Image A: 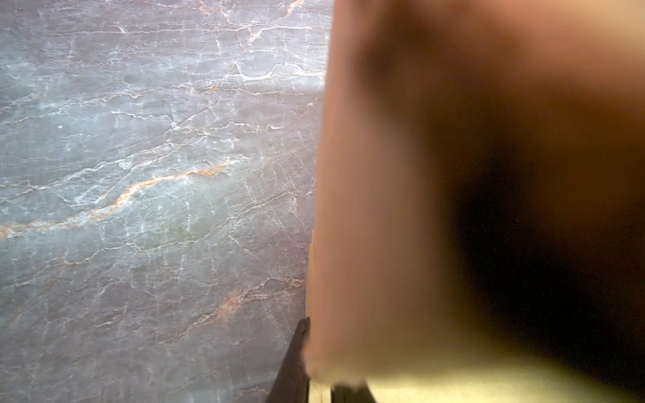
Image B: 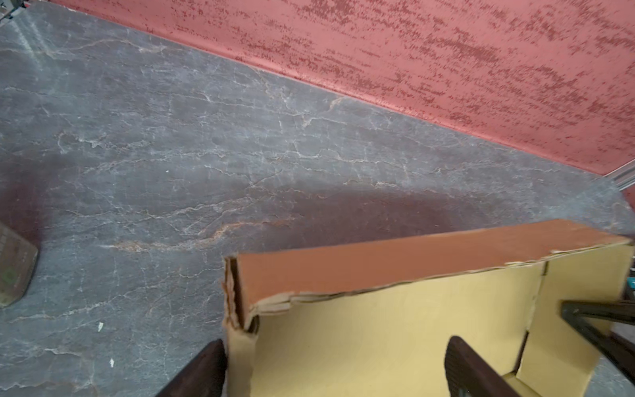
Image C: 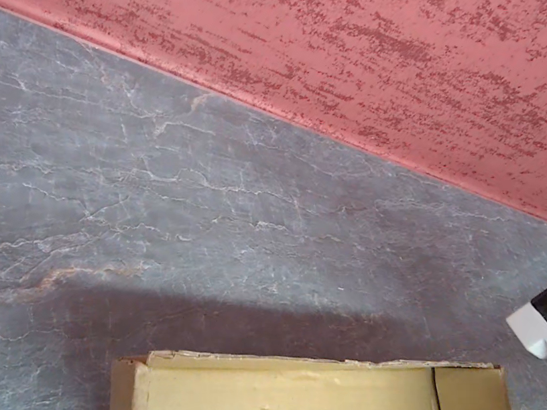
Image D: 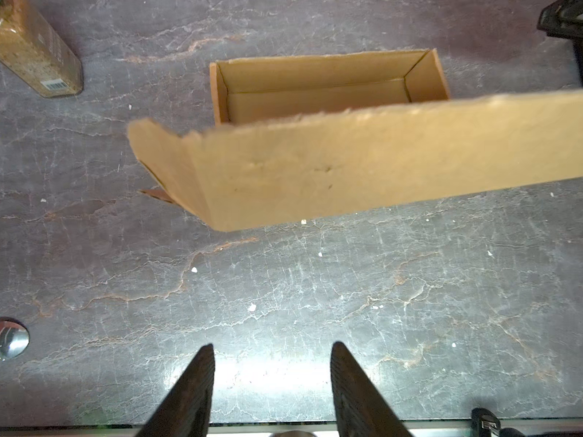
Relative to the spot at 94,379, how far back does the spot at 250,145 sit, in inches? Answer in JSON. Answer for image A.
{"result_in": 2.8}
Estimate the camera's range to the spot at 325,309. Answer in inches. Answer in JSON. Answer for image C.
{"result_in": 17.7}
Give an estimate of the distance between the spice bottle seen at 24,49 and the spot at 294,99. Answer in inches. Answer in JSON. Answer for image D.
{"result_in": 11.5}
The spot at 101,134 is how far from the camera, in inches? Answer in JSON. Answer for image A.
{"result_in": 7.6}
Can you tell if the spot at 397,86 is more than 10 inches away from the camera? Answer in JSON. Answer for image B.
{"result": true}
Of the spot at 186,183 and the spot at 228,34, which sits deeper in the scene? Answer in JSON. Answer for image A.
{"result": "spot at 228,34"}
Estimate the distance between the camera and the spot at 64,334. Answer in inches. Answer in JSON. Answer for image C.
{"result_in": 11.6}
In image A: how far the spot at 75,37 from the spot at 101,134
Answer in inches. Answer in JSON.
{"result_in": 5.2}
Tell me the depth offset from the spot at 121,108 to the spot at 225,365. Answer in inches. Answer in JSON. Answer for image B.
{"result_in": -9.6}
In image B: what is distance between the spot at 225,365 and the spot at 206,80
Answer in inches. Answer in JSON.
{"result_in": 15.5}
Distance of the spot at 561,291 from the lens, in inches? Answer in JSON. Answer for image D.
{"result_in": 14.4}
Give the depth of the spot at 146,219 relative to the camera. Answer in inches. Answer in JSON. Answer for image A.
{"result_in": 6.6}
